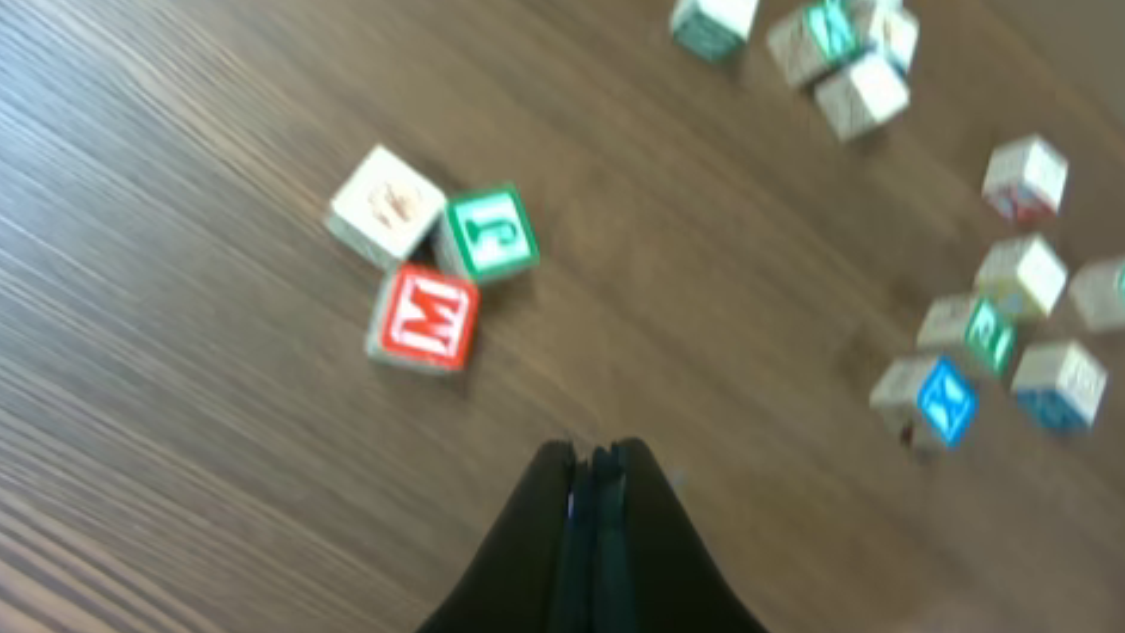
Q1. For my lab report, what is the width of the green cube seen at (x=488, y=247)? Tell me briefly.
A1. Around 3.7 centimeters, I'd say.

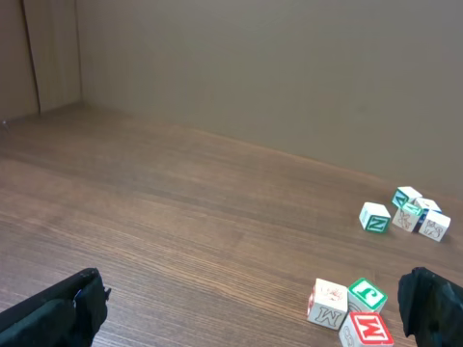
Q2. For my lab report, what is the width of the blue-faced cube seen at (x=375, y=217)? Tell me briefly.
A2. Around 4.0 centimeters, I'd say.

